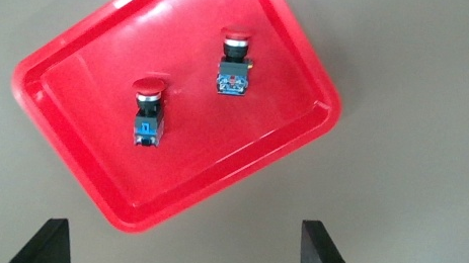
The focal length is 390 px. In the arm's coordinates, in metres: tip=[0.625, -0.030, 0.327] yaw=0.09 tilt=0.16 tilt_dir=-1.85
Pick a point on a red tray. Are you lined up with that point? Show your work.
Red tray: pixel (188, 167)
Where the gripper would land: (217, 72)
Error right in the picture ≈ -0.041 m
Error up in the picture ≈ -0.132 m
Picture right, in the arm's axes = (cos(yaw), sin(yaw)) = (cos(0.09), sin(0.09)) = (0.996, 0.090)
Picture up, in the arm's axes = (-sin(yaw), cos(yaw)) = (-0.090, 0.996)
Move = error right * picture right + error up * picture up = -0.041 * (0.996, 0.090) + (-0.132) * (-0.090, 0.996) = (-0.029, -0.135) m
Target = tip + move = (0.625, -0.030) + (-0.029, -0.135) = (0.596, -0.165) m
Length of the move = sqrt((-0.029)^2 + (-0.135)^2) = 0.138 m
Lined up (within 0.02 m)? 0.138 >= 0.02, so no
